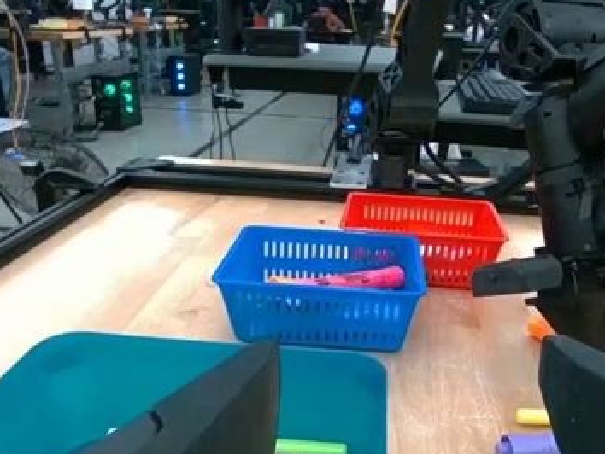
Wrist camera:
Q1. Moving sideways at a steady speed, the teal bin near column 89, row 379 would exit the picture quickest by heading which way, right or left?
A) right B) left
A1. B

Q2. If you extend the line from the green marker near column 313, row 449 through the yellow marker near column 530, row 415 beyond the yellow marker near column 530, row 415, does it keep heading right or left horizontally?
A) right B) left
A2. A

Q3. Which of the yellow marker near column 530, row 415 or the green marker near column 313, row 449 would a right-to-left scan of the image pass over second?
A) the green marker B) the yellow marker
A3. A

